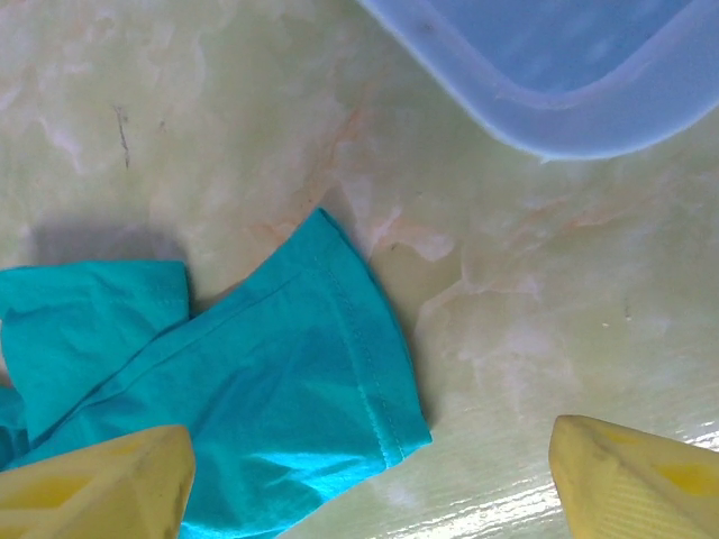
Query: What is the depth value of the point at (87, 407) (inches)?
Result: 7.3 in, roughly.
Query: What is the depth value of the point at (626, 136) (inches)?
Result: 4.8 in, roughly.
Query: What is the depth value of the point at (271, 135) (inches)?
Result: 6.6 in, roughly.
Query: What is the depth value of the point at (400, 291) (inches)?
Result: 6.1 in, roughly.
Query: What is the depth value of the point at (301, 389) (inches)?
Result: 6.1 in, roughly.
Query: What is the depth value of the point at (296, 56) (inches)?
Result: 6.3 in, roughly.
